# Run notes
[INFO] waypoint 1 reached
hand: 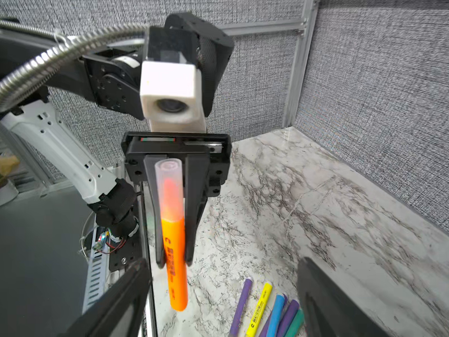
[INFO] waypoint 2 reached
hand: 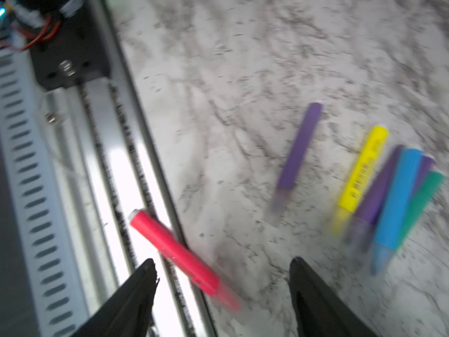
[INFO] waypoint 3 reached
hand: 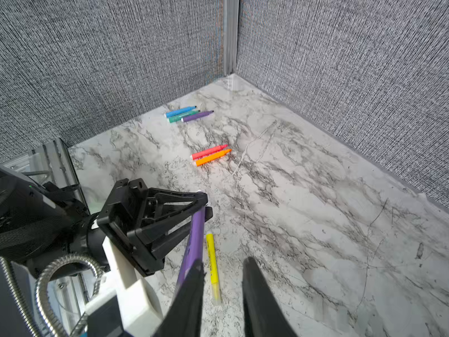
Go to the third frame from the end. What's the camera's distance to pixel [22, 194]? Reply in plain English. Roughly 63.0cm.
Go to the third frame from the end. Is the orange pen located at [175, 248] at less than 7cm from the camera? no
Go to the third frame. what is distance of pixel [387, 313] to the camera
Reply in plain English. Pixel [387, 313] sits about 36.3cm away.
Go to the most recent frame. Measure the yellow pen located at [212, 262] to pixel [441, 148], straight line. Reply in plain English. About 60.8cm.
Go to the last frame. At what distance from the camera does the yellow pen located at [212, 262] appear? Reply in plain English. Its depth is about 39.7cm.
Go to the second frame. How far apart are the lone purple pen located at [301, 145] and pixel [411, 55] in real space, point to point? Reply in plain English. I'd say 19.4cm.
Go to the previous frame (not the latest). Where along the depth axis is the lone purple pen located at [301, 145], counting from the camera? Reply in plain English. 18.8cm or so.
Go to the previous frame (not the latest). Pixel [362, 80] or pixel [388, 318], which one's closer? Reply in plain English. Pretty sure it's pixel [388, 318].
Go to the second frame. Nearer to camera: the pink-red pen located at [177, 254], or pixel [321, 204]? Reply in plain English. The pink-red pen located at [177, 254] is nearer the lens.
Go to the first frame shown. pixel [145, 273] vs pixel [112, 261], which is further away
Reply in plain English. The farther one is pixel [112, 261].
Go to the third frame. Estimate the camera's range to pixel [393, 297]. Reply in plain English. About 37.8cm from the camera.
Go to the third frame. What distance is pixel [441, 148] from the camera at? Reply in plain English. 46.1cm or so.
